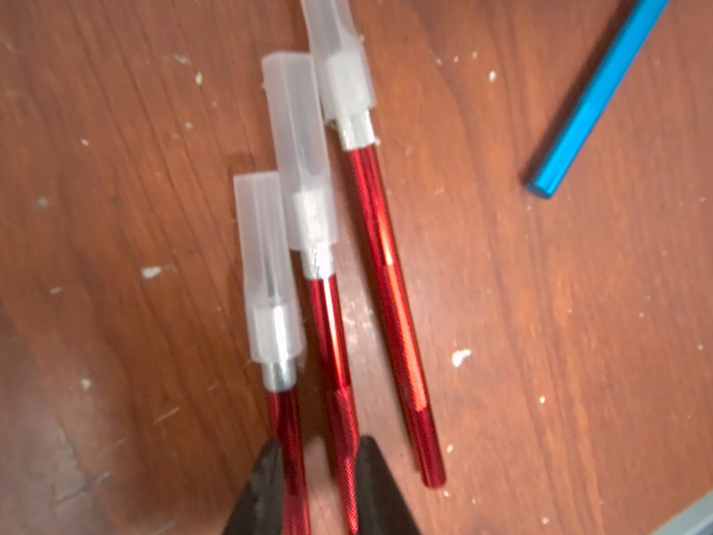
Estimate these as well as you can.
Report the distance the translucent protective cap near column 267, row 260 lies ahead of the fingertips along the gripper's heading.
1.9cm

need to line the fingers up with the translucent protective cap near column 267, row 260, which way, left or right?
left

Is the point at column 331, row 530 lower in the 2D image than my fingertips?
yes

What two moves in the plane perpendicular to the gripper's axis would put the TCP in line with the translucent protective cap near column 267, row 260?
left 1.3cm and up 3.8cm

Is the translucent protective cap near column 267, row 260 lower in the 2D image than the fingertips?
no

